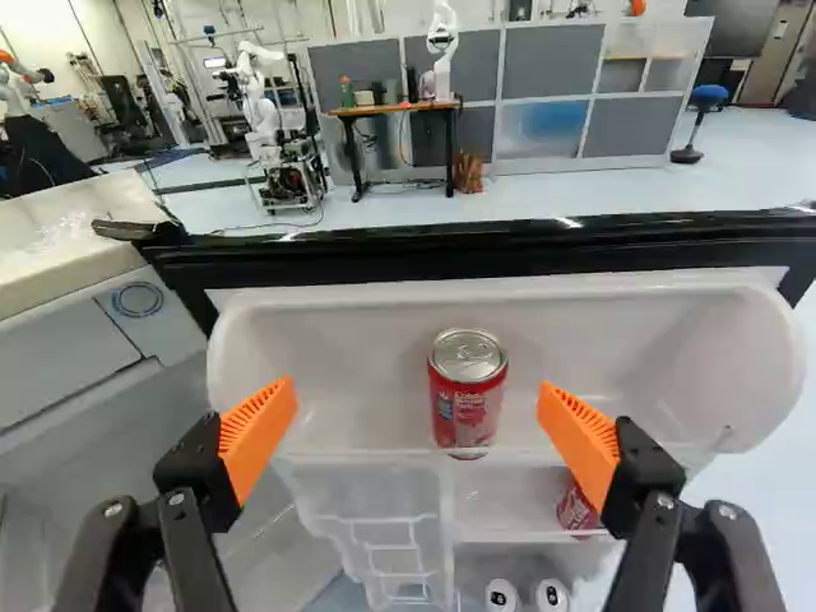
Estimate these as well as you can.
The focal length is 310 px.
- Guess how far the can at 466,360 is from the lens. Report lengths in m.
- Its depth is about 0.203 m.
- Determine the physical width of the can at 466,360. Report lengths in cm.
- Something like 4.9 cm.
